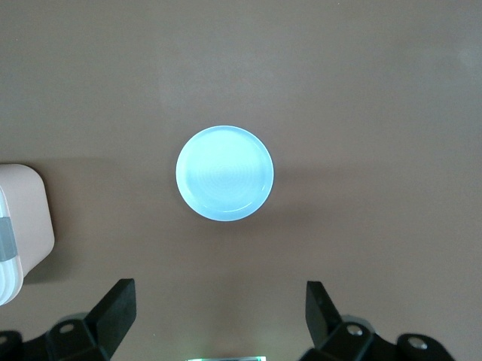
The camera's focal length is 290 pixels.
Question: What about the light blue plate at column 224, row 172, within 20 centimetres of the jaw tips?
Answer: no

